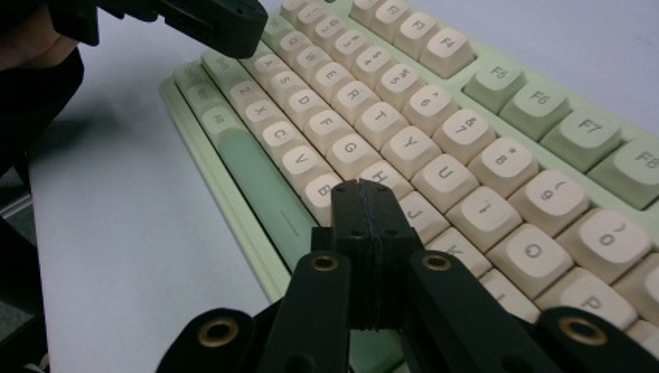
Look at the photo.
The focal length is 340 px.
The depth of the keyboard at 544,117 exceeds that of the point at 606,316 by 0.030 metres.
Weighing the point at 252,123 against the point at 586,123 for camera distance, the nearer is the point at 586,123.
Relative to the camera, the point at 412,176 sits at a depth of 0.130 metres.
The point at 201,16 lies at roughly 0.139 metres from the camera.
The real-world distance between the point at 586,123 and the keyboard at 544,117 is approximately 0.013 metres.
